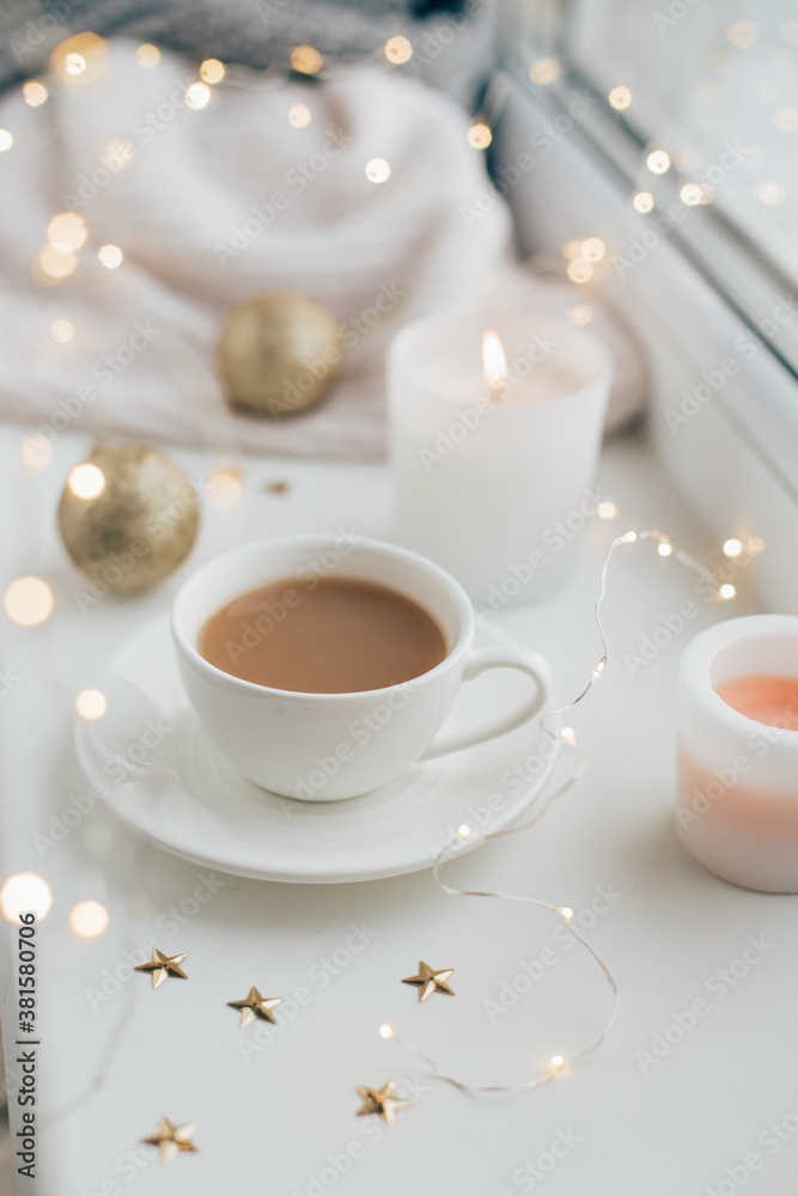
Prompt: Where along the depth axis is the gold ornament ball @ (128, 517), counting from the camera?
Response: Roughly 62.1cm.

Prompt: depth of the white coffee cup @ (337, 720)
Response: Roughly 49.5cm.

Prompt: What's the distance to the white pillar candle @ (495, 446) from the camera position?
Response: Roughly 60.8cm.

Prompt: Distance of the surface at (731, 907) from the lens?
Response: Roughly 50.9cm.

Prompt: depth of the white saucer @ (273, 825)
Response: Roughly 51.3cm.

